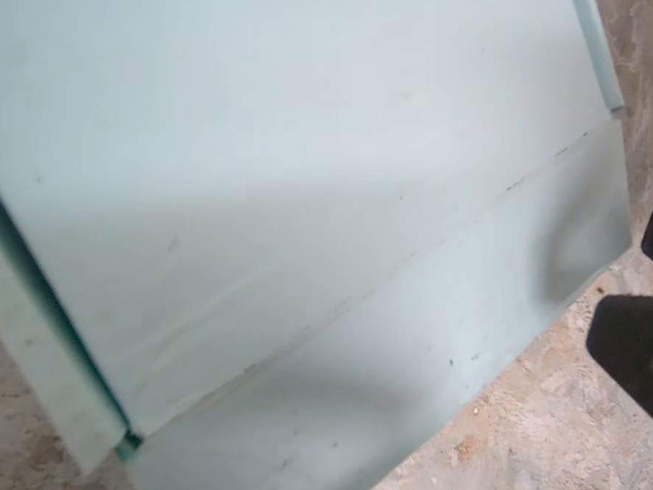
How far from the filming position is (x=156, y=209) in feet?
0.268

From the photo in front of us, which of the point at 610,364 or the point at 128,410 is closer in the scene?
the point at 128,410

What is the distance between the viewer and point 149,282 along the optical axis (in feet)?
0.266

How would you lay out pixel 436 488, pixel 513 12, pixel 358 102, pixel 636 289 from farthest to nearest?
pixel 636 289
pixel 436 488
pixel 513 12
pixel 358 102

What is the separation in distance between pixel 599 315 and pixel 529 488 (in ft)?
0.309

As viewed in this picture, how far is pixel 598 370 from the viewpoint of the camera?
0.634ft

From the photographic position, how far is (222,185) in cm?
8.7

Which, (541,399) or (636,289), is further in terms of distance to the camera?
(636,289)

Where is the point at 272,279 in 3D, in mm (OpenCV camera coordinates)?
(-10, 6, 90)

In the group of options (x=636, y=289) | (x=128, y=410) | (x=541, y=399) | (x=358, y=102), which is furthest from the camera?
(x=636, y=289)

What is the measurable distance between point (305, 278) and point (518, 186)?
0.062m

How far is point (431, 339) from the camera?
0.107 m

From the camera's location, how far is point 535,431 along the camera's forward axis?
0.576 ft

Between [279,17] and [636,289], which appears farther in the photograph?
[636,289]

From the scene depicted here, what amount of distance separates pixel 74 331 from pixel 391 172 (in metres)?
0.064

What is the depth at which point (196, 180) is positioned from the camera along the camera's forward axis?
3.34 inches

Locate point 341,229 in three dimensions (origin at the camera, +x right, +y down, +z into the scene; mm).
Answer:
(3, -2, 97)

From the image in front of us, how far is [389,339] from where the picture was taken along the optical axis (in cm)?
10.2

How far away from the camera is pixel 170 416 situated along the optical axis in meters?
0.082

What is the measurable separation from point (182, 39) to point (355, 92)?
1.31 inches

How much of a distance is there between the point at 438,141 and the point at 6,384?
0.344ft

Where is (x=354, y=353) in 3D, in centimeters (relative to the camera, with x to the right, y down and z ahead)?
(0.6, 2.1, 9.8)
